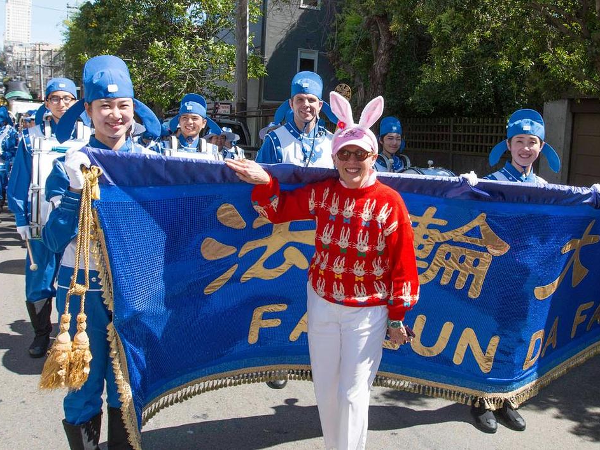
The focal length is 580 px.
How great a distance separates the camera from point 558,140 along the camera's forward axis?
10.6 meters

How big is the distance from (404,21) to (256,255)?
8111 millimetres

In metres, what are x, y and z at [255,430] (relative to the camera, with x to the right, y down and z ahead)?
(-0.27, 1.25, 3.52)

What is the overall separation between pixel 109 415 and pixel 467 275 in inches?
81.5

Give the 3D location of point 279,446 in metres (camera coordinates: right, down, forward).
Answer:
(-0.12, 1.28, 3.34)

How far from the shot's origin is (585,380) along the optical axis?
4496 mm

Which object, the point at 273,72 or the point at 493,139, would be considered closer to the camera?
the point at 493,139

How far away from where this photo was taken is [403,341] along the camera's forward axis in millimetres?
2720

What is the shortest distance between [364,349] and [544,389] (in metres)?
2.34

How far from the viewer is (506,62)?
34.2ft

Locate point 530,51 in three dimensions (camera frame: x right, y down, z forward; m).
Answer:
(3.18, -2.39, 7.97)

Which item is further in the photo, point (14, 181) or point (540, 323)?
point (14, 181)

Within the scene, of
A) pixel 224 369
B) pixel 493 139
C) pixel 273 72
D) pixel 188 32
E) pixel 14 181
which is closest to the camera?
pixel 224 369

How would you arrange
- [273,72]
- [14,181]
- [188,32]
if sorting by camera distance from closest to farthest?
[14,181], [188,32], [273,72]

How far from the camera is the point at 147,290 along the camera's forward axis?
105 inches

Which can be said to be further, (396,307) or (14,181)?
(14,181)

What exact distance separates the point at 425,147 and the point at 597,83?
7408 mm

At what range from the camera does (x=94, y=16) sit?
16.5m

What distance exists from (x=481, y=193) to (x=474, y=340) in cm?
87

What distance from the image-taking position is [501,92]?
40.9 ft

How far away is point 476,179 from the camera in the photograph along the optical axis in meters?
3.22

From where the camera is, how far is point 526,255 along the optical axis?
130 inches

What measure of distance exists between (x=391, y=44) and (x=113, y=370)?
35.8ft
